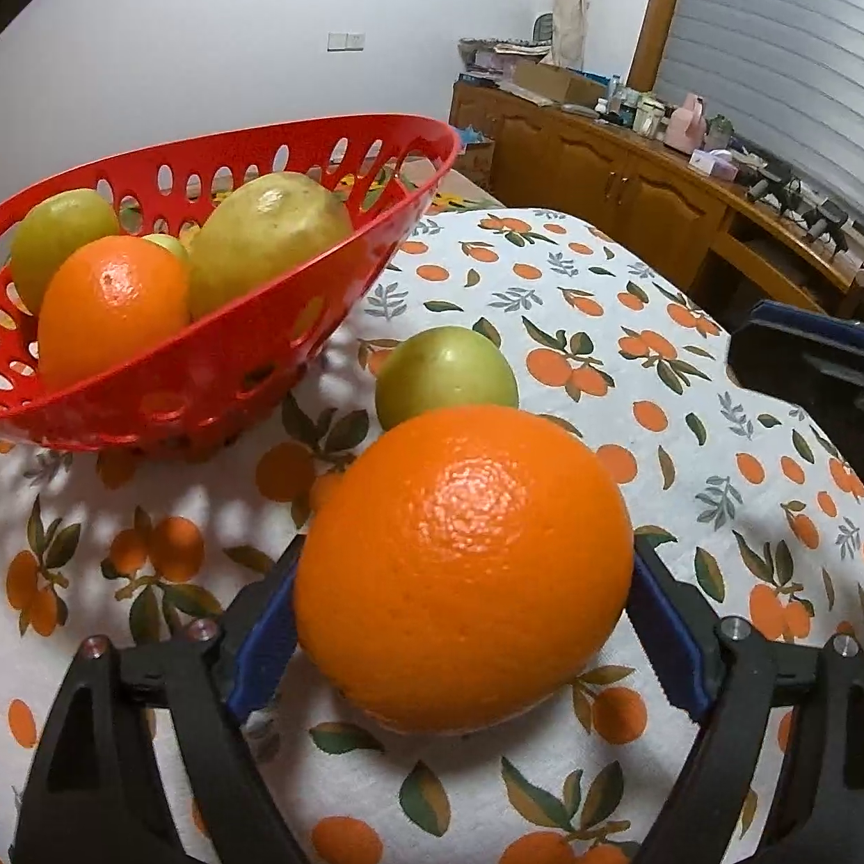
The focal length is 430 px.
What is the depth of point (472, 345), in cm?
14.2
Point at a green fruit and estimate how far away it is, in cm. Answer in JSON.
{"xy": [446, 366], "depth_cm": 13.4}
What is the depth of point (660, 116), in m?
1.165
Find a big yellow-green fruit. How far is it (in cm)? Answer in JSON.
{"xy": [275, 222], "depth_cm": 10.4}
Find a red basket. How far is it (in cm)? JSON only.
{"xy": [210, 382], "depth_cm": 8.7}
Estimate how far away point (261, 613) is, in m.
0.077
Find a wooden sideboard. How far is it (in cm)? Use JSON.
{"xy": [728, 250], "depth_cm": 97.2}
